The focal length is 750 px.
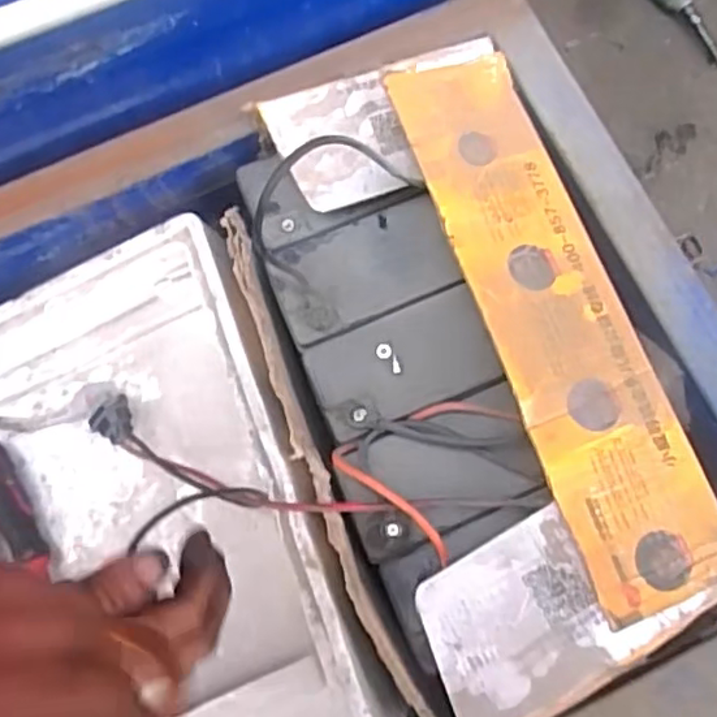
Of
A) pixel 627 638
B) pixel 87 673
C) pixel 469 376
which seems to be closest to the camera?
pixel 87 673

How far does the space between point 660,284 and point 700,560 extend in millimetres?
179

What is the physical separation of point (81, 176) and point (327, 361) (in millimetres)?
235

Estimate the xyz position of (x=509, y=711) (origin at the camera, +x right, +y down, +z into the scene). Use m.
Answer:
(0.086, 0.196, 0.441)

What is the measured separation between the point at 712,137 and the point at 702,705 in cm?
90.5

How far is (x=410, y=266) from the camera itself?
0.54m

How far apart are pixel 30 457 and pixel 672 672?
1.644ft

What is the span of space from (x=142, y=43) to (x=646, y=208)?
379mm

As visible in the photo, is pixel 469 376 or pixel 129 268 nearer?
pixel 469 376

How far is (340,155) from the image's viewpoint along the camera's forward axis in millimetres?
539

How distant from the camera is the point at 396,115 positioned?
1.705 ft

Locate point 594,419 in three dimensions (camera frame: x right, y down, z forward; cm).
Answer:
(14.6, 3.6, 46.3)

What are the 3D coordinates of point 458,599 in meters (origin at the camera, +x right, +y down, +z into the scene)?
(0.060, 0.140, 0.458)

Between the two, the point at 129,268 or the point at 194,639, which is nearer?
the point at 194,639

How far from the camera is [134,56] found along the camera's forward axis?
0.54 m

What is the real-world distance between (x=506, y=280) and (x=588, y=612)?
8.04 inches

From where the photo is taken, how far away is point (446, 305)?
1.752 ft

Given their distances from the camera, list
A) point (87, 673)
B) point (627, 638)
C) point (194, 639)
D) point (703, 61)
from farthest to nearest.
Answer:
point (703, 61), point (627, 638), point (194, 639), point (87, 673)

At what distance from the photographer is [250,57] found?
58.9 cm

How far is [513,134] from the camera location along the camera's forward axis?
0.52 meters

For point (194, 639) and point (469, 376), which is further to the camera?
point (469, 376)

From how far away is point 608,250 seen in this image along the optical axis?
1.705 feet

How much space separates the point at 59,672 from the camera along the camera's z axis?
0.26 metres
